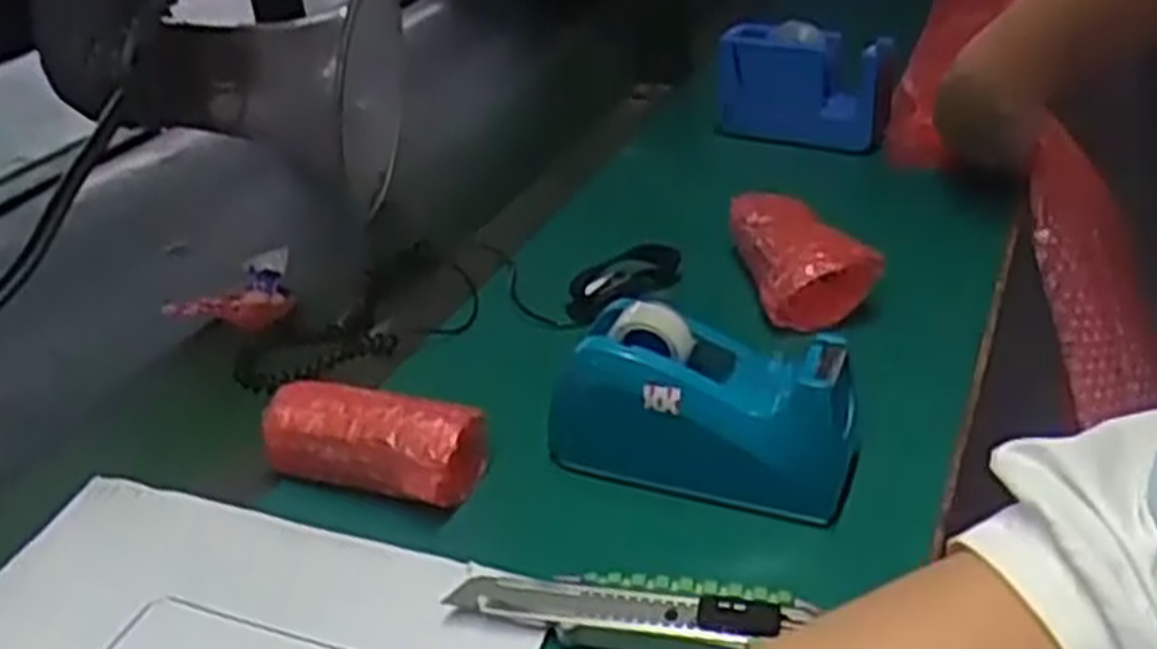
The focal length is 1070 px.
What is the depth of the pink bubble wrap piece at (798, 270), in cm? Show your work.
Opposite edges: (741, 259), (885, 260)
Actual size: about 8.7 cm
Size in the image = sqrt((885 - 741)^2 + (260 - 259)^2) = 144 px
Distance = focal length * actual size / size in the image = 1070 * 8.7 / 144 = 64.6 cm
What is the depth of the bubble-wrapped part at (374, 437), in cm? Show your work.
Opposite edges: (261, 419), (486, 466)
Actual size: about 11.2 cm
Size in the image = sqrt((486 - 261)^2 + (466 - 419)^2) = 230 px
Distance = focal length * actual size / size in the image = 1070 * 11.2 / 230 = 52.1 cm
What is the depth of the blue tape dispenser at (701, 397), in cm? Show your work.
Opposite edges: (555, 379), (857, 445)
Actual size: about 14.6 cm
Size in the image = sqrt((857 - 555)^2 + (445 - 379)^2) = 309 px
Distance = focal length * actual size / size in the image = 1070 * 14.6 / 309 = 50.6 cm
